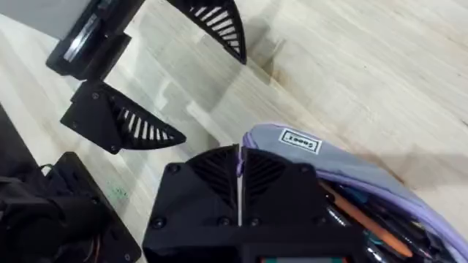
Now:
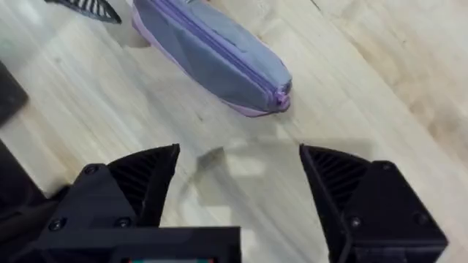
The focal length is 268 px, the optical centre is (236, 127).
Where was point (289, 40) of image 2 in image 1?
[449, 185]
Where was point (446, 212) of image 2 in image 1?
out of view
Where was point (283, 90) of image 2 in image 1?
out of view
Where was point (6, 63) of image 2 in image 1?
[120, 214]
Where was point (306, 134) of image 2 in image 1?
out of view
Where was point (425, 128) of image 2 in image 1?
out of view
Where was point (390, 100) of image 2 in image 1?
out of view
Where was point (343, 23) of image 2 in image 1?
out of view
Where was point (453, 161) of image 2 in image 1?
out of view
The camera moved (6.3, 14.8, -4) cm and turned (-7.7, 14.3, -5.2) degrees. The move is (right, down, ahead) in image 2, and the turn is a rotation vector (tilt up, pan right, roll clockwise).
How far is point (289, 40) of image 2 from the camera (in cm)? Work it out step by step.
Same point in image 1: (449, 185)
Lens distortion: small
With the camera's turn undone = (449, 185) rotated by (7.7, -14.3, 5.2) degrees = (350, 156)
Disparity in y = 156 - 40 = 116 px
Pixels from centre = 156 - 127 = 29 px
Depth = (focal length × move down - pixels from centre × move ahead) / disparity = (268 × 14.8 - 29 × (-4)) / 116 = (3966.4 - (-116)) / 116 = 4082.4 / 116 = 35.2 cm
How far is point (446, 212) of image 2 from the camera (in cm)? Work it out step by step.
Same point in image 1: out of view, so can't triangulate
Depth ≈ 33.6 cm
